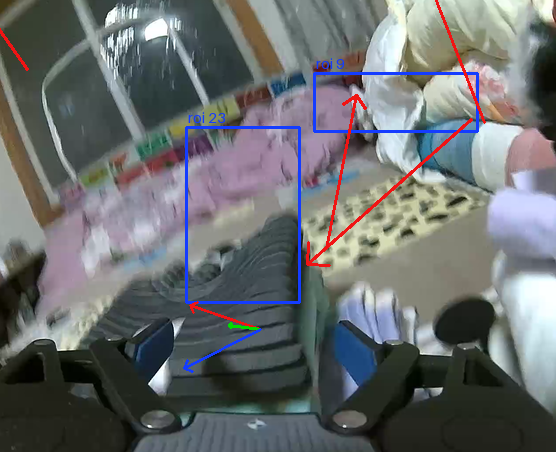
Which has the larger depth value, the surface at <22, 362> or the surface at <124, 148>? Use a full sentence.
Of the surface at <22, 362> and the surface at <124, 148>, the one with the larger depth is the surface at <124, 148>.

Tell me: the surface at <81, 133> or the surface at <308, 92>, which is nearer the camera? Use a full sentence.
The nearer to the camera, of the surface at <81, 133> and the surface at <308, 92>, is the surface at <308, 92>.

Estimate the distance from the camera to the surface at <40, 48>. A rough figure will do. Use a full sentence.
The distance from the camera to the surface at <40, 48> is 1.3 m.

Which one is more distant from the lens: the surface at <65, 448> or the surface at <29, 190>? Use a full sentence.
Comparing the surface at <65, 448> with the surface at <29, 190>, the object at greater depth is the surface at <29, 190>.

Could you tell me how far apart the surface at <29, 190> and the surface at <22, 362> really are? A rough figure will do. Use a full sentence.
The vector from the surface at <29, 190> to the surface at <22, 362> has a length of 2.0 m.

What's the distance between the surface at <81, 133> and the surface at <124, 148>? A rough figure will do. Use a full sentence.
Measured in 3D, the distance from the surface at <81, 133> to the surface at <124, 148> is 0.3 m.

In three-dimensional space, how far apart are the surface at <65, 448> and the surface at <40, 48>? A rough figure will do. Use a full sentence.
The real-world distance between the surface at <65, 448> and the surface at <40, 48> is approximately 2.1 m.

